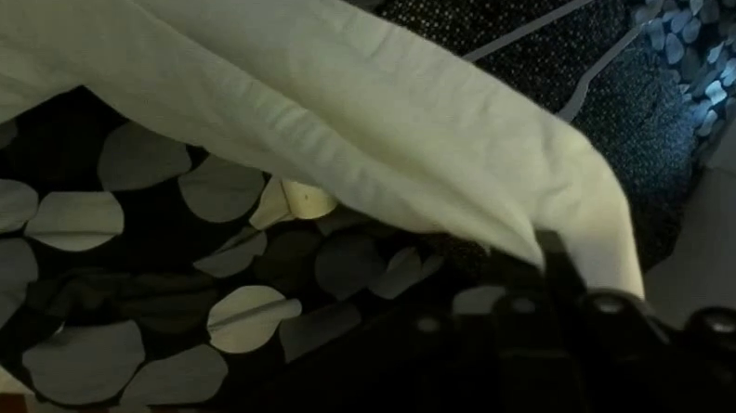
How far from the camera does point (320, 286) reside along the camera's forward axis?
0.885 m

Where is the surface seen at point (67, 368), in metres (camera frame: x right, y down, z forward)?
(-0.307, 0.167, 0.714)

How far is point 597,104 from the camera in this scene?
3.015ft

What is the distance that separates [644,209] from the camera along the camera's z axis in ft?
3.473

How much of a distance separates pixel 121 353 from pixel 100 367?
25 millimetres

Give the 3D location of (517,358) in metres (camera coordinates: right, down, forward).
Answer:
(0.023, 0.024, 0.104)

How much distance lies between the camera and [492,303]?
0.431ft

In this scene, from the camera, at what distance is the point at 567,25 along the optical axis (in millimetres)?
847

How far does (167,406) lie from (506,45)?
1.979 feet

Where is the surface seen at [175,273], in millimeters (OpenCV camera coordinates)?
(-223, 78, 803)

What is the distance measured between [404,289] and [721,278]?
533mm

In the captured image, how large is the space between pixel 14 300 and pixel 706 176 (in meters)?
1.064

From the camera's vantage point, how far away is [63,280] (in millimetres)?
712

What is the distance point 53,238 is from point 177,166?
0.472 feet

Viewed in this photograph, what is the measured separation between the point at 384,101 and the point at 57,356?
643mm

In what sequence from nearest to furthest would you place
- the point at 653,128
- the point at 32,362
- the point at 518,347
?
1. the point at 518,347
2. the point at 32,362
3. the point at 653,128

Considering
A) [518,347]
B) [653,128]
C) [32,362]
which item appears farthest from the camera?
[653,128]

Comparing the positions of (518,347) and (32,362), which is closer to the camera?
(518,347)

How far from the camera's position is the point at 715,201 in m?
1.136

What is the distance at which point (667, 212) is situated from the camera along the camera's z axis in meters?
1.097

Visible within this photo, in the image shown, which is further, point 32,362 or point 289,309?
point 289,309

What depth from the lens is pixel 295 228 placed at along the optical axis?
2.844 ft

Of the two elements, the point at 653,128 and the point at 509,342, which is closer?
the point at 509,342
